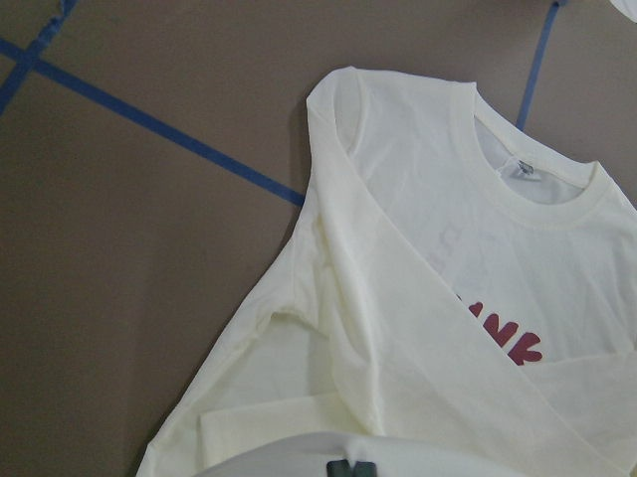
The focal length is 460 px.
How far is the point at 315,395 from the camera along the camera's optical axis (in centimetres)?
34.9

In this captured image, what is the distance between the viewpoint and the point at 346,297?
0.36 m

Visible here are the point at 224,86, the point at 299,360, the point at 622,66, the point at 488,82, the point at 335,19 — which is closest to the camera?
the point at 299,360

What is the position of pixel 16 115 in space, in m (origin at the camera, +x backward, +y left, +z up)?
(-0.317, 0.208, 0.087)

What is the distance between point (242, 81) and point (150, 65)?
7.1 cm

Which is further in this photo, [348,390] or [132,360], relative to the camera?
[348,390]

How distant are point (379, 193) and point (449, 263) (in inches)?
3.44

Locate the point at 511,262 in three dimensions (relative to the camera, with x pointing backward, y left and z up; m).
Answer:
(-0.428, -0.178, -0.020)

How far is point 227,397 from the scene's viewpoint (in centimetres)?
33.0

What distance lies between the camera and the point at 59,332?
0.31m

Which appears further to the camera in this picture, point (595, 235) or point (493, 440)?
point (595, 235)

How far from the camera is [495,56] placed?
478 mm

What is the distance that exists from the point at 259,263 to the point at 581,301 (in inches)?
12.41

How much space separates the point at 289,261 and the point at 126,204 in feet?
0.41

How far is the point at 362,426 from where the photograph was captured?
1.161 feet

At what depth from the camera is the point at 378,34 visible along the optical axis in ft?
1.42

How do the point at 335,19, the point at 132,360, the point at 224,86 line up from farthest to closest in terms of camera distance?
the point at 335,19, the point at 224,86, the point at 132,360

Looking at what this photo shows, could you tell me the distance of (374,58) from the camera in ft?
1.40

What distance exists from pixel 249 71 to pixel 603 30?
438 millimetres

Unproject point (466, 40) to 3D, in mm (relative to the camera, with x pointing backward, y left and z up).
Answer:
(-469, -149, 204)

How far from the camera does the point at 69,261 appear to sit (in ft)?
1.03

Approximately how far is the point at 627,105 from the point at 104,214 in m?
0.57

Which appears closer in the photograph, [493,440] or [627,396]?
[493,440]
